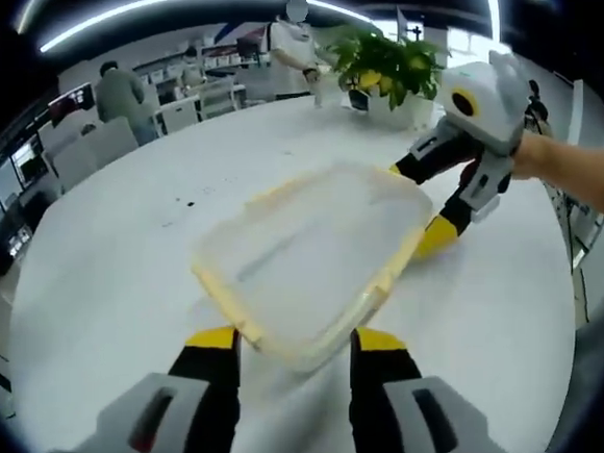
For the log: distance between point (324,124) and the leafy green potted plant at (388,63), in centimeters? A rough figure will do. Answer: 26 centimeters
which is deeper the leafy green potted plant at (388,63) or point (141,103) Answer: point (141,103)
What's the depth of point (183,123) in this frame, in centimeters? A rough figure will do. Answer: 229 centimeters
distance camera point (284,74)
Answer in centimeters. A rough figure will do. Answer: 128 centimeters
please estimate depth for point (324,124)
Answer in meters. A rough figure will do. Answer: 0.57 meters
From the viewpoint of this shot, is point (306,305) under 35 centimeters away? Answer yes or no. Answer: yes
